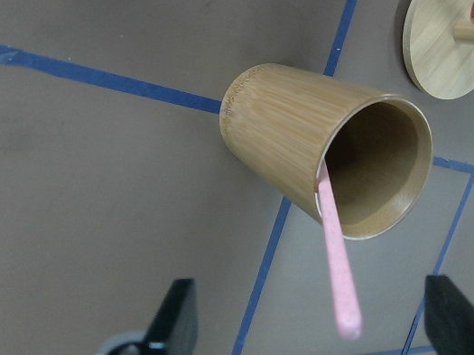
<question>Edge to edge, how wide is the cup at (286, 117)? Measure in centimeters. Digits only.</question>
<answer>7.3</answer>
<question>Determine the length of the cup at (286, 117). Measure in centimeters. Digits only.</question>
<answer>14.7</answer>
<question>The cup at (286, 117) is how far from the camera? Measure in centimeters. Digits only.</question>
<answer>23.3</answer>
